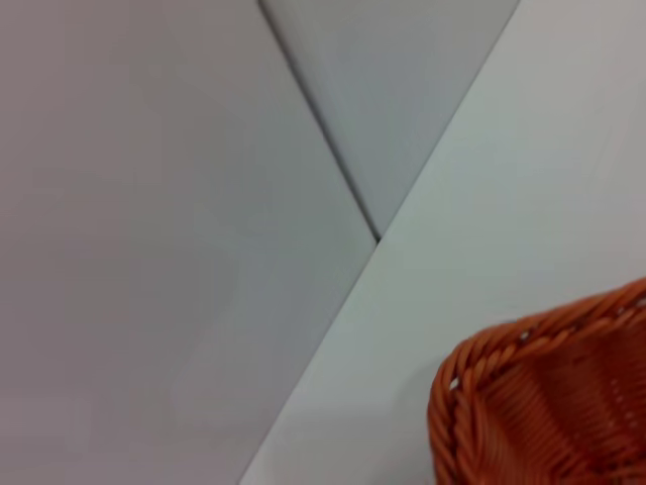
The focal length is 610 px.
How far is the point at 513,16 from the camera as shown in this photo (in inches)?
15.41

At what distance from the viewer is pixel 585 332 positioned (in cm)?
21.7

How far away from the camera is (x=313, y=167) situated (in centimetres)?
28.2

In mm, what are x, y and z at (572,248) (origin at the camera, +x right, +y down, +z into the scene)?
(126, 1, 305)

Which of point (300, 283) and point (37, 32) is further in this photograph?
point (300, 283)

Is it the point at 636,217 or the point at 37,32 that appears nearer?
the point at 37,32

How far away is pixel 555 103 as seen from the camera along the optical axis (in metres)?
0.351

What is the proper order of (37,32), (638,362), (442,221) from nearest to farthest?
(37,32)
(638,362)
(442,221)

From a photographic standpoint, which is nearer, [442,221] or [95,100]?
[95,100]

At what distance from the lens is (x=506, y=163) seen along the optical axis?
0.344 m

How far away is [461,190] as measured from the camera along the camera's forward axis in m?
0.347

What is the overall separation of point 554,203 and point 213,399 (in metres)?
0.198

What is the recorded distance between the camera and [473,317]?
12.08 inches

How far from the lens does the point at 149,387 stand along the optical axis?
247 mm

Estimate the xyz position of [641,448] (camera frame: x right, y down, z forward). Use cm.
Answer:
(13.1, 8.2, 24.9)

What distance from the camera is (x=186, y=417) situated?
27.0 centimetres

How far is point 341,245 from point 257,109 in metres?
0.104

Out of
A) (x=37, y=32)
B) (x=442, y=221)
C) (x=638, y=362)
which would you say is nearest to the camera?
(x=37, y=32)

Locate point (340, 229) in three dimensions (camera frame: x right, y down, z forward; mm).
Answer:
(13, -8, 319)

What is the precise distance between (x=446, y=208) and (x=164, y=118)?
18.5 cm

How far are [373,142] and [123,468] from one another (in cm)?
19.0

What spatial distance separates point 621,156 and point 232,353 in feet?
0.726

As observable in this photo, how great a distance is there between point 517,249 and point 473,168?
0.192 ft
